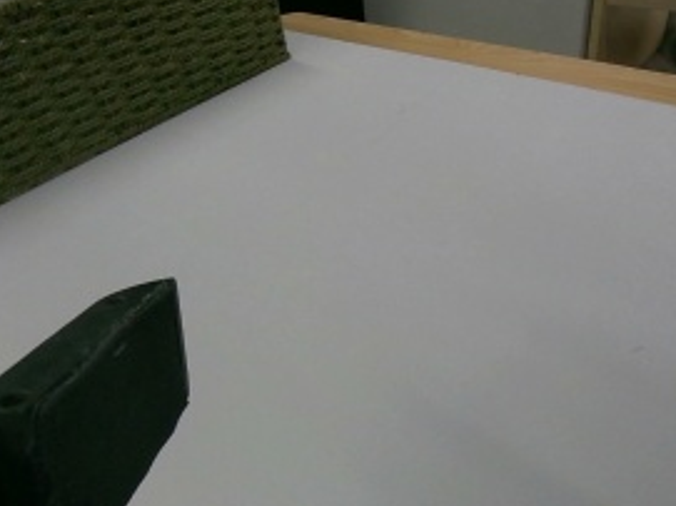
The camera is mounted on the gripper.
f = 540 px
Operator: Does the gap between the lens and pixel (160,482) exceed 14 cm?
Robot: Yes
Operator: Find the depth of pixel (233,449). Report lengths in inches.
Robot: 8.8 in
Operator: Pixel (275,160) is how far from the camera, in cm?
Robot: 40.0 cm
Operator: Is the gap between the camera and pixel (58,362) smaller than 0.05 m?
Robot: No
